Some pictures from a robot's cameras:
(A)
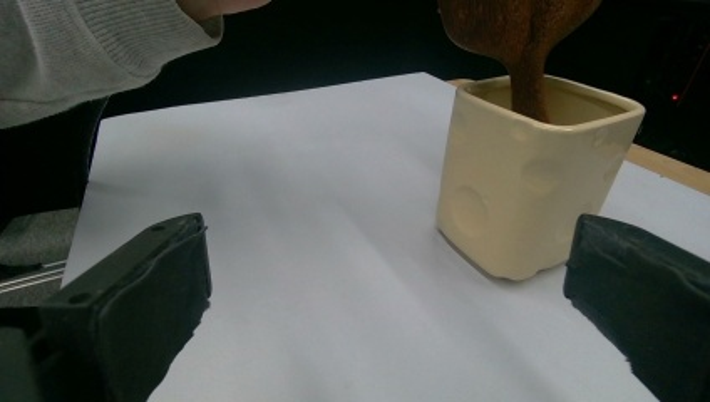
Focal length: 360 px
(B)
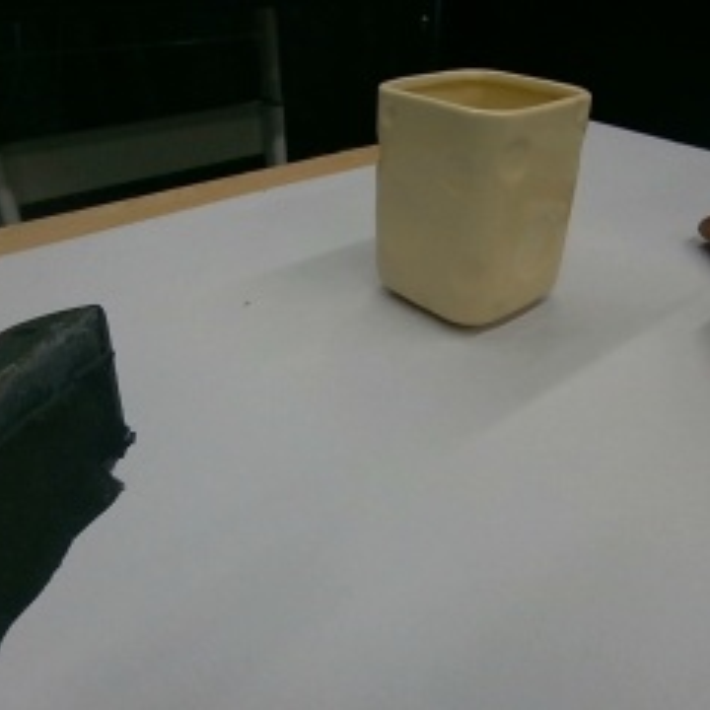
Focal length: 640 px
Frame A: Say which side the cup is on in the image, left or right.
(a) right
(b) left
a
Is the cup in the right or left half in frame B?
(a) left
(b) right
b
